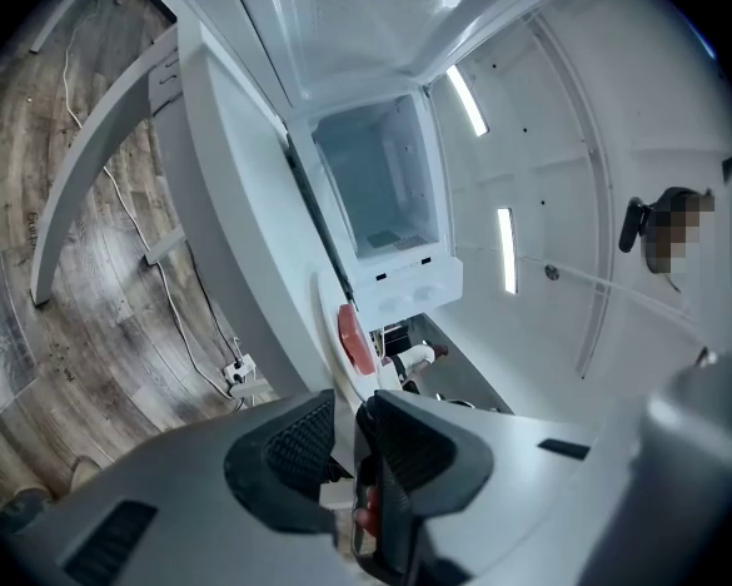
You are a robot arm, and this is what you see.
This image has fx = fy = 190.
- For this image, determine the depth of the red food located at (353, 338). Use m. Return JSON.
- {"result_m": 0.16}
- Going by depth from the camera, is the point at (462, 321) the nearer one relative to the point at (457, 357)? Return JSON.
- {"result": false}
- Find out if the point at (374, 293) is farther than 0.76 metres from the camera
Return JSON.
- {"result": false}
